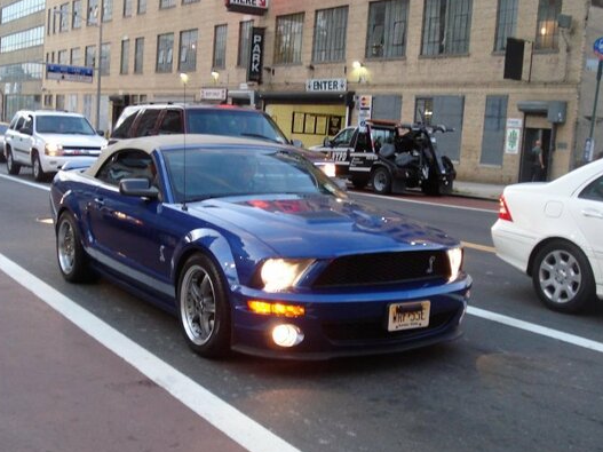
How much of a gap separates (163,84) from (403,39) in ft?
69.9

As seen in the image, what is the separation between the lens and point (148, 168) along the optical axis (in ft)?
20.5

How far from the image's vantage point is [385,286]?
4.80 m

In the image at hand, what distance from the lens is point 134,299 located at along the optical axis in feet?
22.3

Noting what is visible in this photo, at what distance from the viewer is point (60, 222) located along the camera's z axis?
763cm

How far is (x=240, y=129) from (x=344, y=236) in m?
7.81

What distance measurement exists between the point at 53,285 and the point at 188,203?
2.39m

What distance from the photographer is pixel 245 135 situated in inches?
480

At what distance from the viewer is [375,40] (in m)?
32.2

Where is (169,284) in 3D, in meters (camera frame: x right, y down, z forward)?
(-0.97, 0.43, 5.48)

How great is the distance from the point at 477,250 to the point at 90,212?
18.4ft

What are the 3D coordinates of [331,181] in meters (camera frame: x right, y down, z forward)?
(0.26, -0.40, 6.64)

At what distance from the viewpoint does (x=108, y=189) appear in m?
6.66

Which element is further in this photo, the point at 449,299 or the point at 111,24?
the point at 111,24

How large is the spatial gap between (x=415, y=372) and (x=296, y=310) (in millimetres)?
1003

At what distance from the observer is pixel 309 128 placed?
121 feet

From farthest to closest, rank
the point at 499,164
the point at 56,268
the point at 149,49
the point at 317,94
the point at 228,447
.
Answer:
the point at 149,49 > the point at 317,94 > the point at 499,164 > the point at 56,268 > the point at 228,447

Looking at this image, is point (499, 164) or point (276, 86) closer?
point (499, 164)

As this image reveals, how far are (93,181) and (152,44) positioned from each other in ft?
144

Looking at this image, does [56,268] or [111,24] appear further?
[111,24]

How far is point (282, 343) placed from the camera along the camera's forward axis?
15.2 ft

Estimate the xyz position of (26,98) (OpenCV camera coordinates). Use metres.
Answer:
(-27.60, -12.76, 74.12)

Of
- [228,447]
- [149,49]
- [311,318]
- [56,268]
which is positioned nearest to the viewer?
[228,447]
